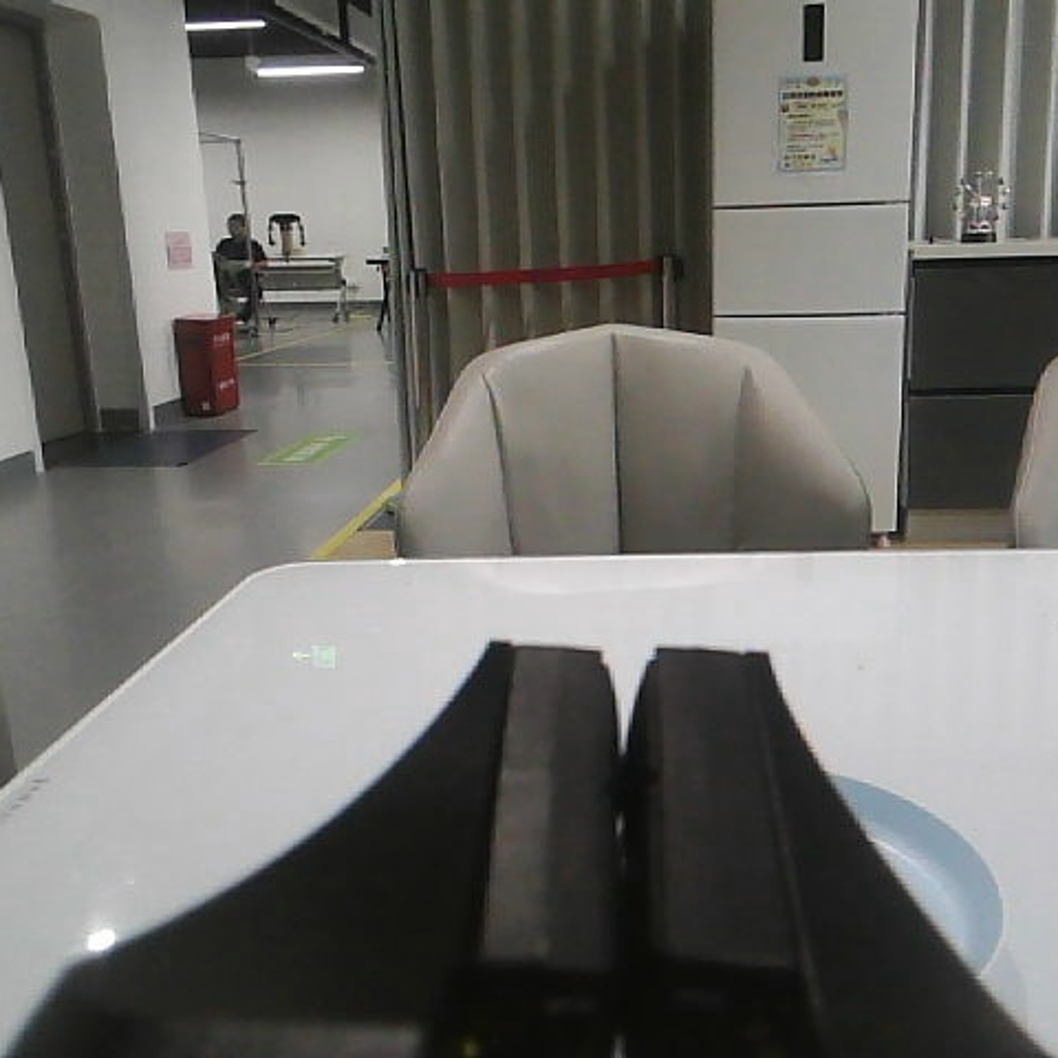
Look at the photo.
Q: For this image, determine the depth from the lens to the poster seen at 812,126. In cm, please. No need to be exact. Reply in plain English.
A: The camera is separated from the poster seen at 812,126 by 295 centimeters.
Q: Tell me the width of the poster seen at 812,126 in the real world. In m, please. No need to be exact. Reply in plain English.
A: The true width of the poster seen at 812,126 is 0.18 meters.
